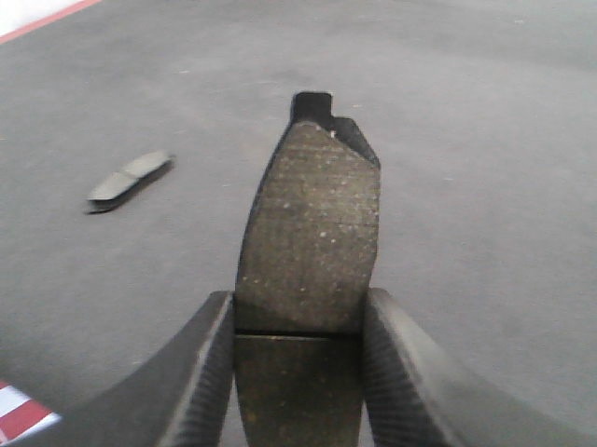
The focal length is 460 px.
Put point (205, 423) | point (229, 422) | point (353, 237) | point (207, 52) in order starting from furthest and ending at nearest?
point (207, 52) > point (229, 422) > point (353, 237) > point (205, 423)

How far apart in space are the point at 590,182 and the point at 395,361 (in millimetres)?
510

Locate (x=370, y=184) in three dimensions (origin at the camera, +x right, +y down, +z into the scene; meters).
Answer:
(0.019, -0.006, 0.117)

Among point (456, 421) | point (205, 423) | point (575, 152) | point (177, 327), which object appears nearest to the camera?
point (456, 421)

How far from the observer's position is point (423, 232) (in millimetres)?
452

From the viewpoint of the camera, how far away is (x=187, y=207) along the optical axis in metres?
0.488

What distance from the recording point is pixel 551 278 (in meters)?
0.407

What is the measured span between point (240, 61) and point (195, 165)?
0.918 ft

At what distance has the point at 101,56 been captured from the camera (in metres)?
0.773

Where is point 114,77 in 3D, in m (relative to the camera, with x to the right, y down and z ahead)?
(-0.282, -0.202, 0.714)

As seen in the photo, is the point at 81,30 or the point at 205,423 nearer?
the point at 205,423

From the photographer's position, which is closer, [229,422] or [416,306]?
[229,422]

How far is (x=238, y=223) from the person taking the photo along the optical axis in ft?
1.530

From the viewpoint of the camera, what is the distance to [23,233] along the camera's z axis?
0.469m

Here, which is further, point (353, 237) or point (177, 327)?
point (177, 327)

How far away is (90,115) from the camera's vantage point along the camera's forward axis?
2.072 ft

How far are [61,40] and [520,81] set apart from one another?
770 mm

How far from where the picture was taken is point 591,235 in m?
0.443

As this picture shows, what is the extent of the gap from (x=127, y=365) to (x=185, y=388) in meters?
0.319

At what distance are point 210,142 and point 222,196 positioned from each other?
0.353ft

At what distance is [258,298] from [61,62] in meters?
0.786

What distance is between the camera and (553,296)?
1.290 ft

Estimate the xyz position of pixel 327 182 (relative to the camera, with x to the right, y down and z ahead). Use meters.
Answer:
(0.008, -0.007, 0.115)
